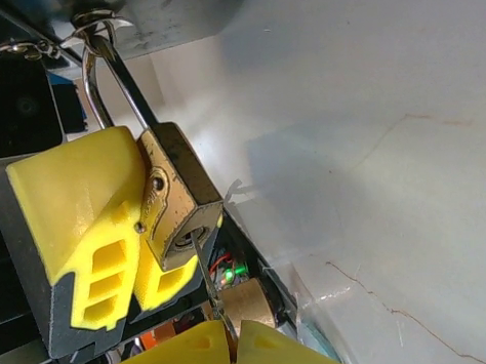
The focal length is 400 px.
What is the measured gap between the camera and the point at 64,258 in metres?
0.094

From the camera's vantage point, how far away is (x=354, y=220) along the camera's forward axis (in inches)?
5.78

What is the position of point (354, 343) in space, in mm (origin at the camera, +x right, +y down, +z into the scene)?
(53, 77, 189)

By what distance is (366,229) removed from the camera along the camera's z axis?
5.52 inches

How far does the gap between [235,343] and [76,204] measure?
5.0 centimetres

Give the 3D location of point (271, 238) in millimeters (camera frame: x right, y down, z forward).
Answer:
(19, 39, 276)

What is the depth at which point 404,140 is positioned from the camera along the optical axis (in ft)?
0.342

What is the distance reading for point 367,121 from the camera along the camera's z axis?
118mm

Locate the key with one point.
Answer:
(212, 283)

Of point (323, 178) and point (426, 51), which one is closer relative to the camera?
point (426, 51)

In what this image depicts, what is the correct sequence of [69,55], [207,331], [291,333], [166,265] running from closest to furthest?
[207,331] < [166,265] < [69,55] < [291,333]

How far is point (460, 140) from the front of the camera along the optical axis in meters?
0.086

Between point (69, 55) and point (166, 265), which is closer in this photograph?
point (166, 265)

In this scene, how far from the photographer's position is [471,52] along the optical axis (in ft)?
0.252

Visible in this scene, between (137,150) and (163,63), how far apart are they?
0.445 metres

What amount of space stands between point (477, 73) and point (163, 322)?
0.437ft

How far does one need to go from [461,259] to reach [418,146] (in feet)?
0.096

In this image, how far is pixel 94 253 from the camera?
0.334 ft

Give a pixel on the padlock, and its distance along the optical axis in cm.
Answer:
[177,193], 9.3 cm
